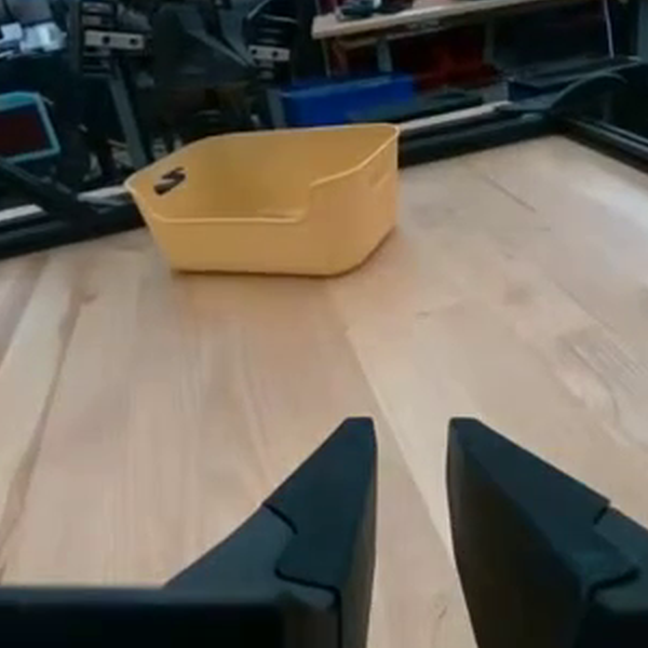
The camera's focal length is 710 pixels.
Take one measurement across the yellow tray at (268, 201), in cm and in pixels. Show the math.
True span ~ 20.7 cm
Opposite edges: (137, 200), (396, 200)
Span in pixels = 396 - 137 = 259 px
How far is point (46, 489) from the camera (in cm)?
35.5
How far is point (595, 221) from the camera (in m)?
0.528
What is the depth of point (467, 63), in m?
2.897
